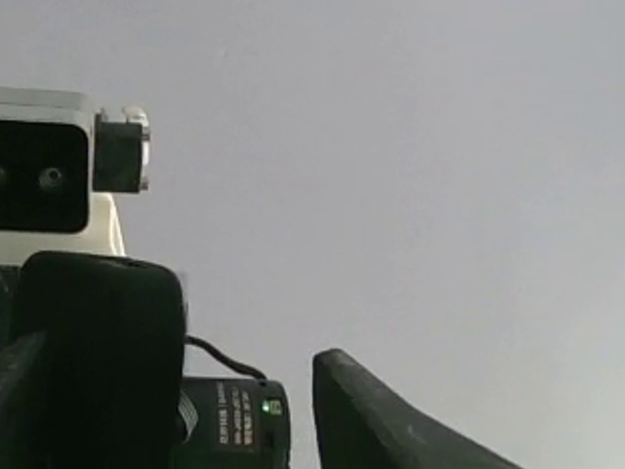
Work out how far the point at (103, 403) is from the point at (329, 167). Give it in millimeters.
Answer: It comes to 724 millimeters.
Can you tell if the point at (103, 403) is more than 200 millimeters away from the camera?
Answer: No.
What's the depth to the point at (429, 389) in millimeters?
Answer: The point at (429, 389) sits about 884 millimeters away.
